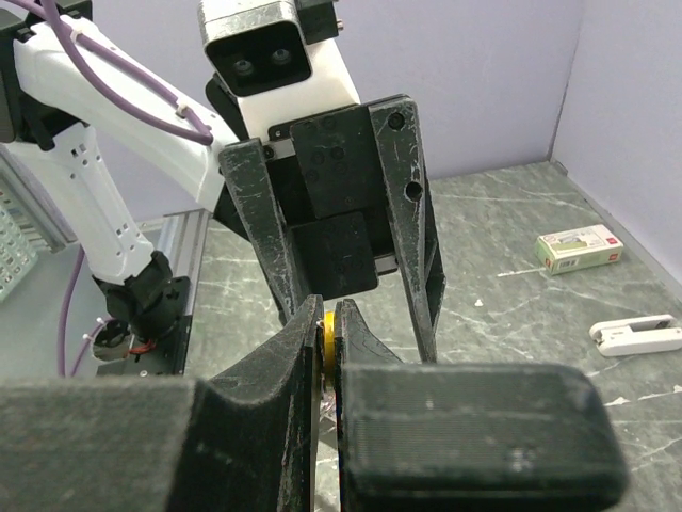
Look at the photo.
Suppose the picture is shown in a mirror. Does the white clip at pixel (645, 335) then appear on the left?
A) no
B) yes
B
Sliding the camera sideways to get the small box at pixel (577, 250) out of the shot quickest, which way should it move, left or right?
A) left
B) right
A
